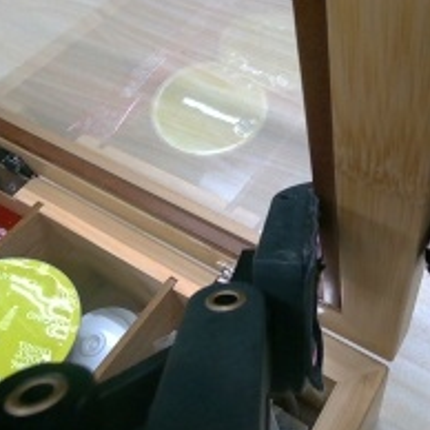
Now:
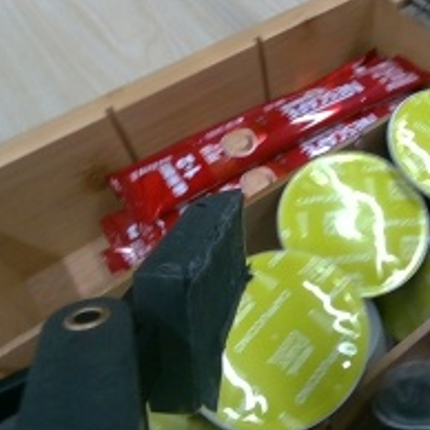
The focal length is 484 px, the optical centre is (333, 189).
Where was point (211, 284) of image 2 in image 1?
on the gripper
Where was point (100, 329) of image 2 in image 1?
on the gripper
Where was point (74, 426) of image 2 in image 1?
on the gripper
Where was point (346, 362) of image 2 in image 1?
out of view
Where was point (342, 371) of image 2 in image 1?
out of view
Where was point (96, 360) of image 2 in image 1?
on the gripper
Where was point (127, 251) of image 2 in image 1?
out of view
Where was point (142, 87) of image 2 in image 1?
out of view
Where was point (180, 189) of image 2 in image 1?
out of view
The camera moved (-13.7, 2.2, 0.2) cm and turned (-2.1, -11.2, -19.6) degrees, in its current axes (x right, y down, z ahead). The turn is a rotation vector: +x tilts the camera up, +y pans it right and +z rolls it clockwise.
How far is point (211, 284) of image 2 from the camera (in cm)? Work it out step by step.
In image 1: it moves with the camera, so can't triangulate
Depth: about 7.6 cm
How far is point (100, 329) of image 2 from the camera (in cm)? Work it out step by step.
In image 1: it moves with the camera, so can't triangulate
Depth: about 6.1 cm
